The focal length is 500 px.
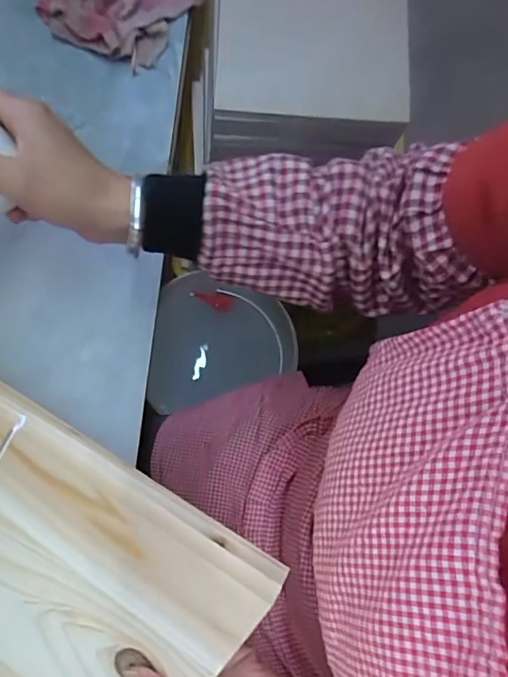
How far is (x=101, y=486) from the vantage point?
31.3 centimetres

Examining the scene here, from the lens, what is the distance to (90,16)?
0.480m

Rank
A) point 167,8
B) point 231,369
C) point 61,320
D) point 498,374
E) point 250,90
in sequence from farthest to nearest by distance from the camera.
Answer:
1. point 231,369
2. point 250,90
3. point 167,8
4. point 61,320
5. point 498,374

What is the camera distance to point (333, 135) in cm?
53.8

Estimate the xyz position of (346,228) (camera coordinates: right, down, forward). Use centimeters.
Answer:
(5.9, -7.2, 35.2)

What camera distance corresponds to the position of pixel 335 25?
1.961 ft

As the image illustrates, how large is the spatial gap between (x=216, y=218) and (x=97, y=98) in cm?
24.4

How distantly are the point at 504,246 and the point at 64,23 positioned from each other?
0.454m

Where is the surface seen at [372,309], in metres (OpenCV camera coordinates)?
(0.086, -0.020, 0.391)

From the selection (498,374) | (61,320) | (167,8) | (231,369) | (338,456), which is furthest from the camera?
(231,369)

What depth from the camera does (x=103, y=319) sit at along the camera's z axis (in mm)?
437

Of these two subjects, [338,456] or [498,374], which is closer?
[498,374]

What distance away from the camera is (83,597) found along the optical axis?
31.4cm

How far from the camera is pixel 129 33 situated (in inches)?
19.33

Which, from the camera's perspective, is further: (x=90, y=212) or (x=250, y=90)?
(x=250, y=90)

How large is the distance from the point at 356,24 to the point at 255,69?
117 mm

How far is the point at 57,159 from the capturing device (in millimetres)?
311

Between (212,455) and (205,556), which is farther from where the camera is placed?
(212,455)

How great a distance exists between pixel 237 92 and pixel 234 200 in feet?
1.245

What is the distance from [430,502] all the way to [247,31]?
575 millimetres

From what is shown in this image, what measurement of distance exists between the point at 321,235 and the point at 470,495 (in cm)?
21.0

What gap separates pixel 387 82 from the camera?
65.2cm

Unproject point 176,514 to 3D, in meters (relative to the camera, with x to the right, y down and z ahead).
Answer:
(-0.052, 0.115, 0.314)
